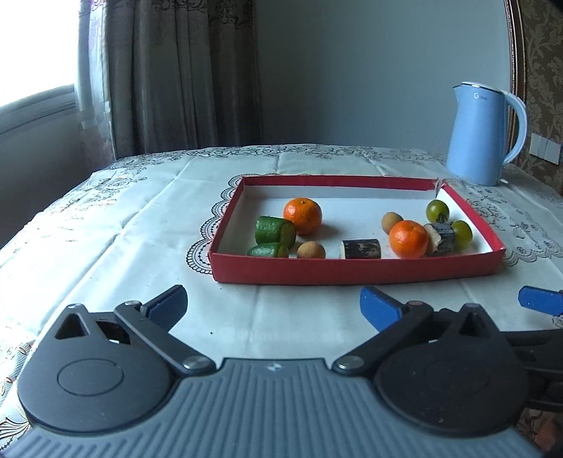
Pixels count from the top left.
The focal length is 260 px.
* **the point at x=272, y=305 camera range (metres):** 0.214
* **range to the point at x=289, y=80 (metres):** 1.183
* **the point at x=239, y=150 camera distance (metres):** 0.639
